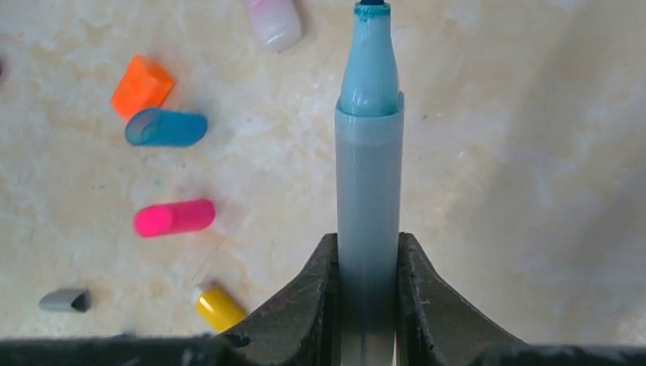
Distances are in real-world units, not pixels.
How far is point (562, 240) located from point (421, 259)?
0.100m

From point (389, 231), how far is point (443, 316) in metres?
0.030

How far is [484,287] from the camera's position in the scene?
200 millimetres

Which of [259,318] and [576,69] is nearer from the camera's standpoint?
[259,318]

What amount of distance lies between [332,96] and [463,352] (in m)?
0.179

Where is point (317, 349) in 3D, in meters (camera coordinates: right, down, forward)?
(-0.001, 0.023, 0.068)

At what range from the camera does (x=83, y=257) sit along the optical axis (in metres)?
0.318

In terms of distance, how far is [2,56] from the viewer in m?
0.350

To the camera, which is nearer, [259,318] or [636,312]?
[259,318]

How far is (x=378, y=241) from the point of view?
4.29 inches

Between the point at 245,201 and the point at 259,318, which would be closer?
the point at 259,318

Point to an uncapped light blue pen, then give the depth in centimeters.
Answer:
(369, 148), 9.9 centimeters

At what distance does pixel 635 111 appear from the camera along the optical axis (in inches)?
6.67

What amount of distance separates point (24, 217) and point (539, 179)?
32.1 centimetres

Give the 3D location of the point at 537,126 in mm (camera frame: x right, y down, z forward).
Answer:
(86, -22, 187)

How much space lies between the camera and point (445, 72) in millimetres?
205

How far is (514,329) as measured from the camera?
0.194 m

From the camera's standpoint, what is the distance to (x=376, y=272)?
0.113 meters
